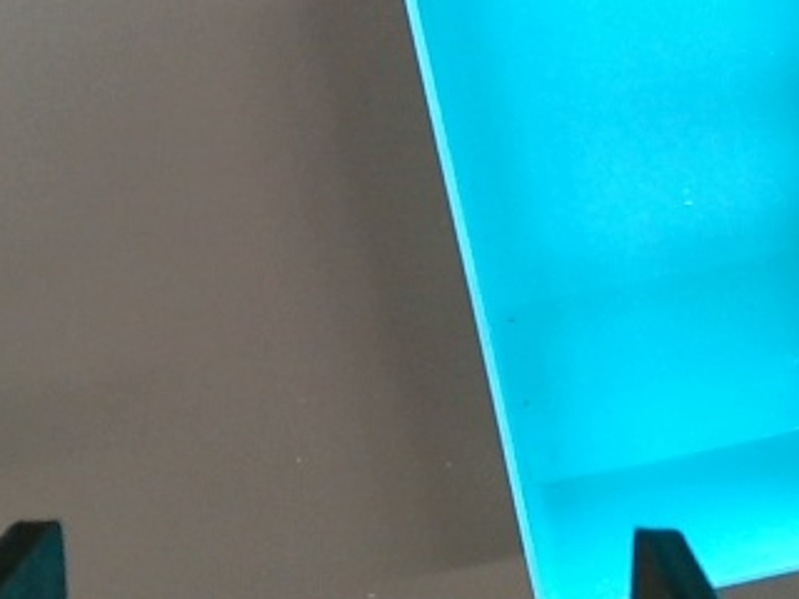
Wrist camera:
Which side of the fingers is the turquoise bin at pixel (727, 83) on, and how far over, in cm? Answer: Around 16.9 cm to the right.
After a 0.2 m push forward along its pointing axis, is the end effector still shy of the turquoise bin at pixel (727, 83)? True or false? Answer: true
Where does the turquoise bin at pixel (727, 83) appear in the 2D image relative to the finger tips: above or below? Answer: The turquoise bin at pixel (727, 83) appears above the finger tips in the 2D image.
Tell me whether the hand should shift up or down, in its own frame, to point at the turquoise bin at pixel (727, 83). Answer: Move up.
